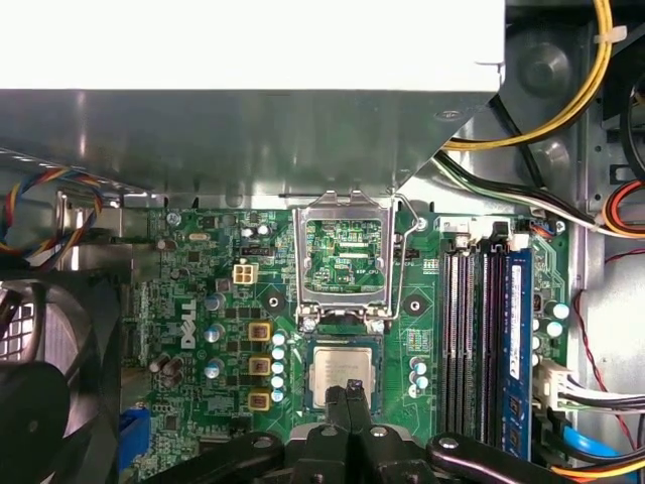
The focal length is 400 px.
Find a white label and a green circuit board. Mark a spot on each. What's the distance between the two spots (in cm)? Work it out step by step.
White label: at (188, 308), depth: about 21.7 cm
Green circuit board: at (200, 412), depth: about 21.6 cm
Difference across the image: about 5.7 cm
Depth difference = 21.7 - 21.6 = 0.1 cm
Distance = sqrt(difference across the image^2 + depth difference^2) = sqrt(5.7^2 + 0.1^2) = 5.7 cm
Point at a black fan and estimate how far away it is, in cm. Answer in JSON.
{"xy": [58, 317], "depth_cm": 15.4}
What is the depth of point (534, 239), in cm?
21.0
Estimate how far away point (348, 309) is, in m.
0.208
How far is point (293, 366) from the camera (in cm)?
21.4
